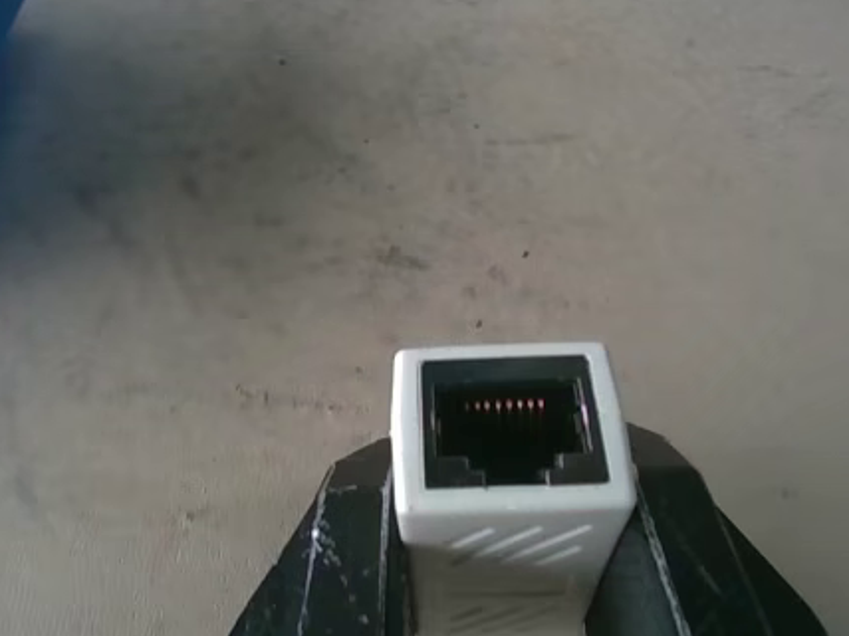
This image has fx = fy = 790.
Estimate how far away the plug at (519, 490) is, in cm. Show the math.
True size ≈ 2.2 cm
Edge pixels: (393, 495), (633, 486)
Size in the image = √((633 − 393)² + (495 − 486)²) = 240 px
Depth = focal length × true size ÷ size in the image = 790 × 2.2 ÷ 240 = 7.2 cm
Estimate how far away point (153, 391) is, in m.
0.13
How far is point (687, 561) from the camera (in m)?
0.07
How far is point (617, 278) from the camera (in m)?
0.15
